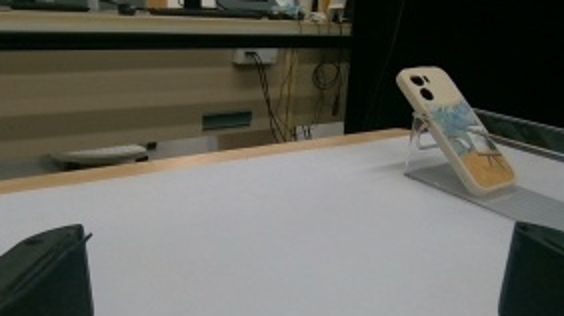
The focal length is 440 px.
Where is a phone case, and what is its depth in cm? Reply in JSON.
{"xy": [479, 163], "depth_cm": 46.1}
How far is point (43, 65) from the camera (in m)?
1.300
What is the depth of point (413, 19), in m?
1.364
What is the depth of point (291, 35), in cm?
132.7
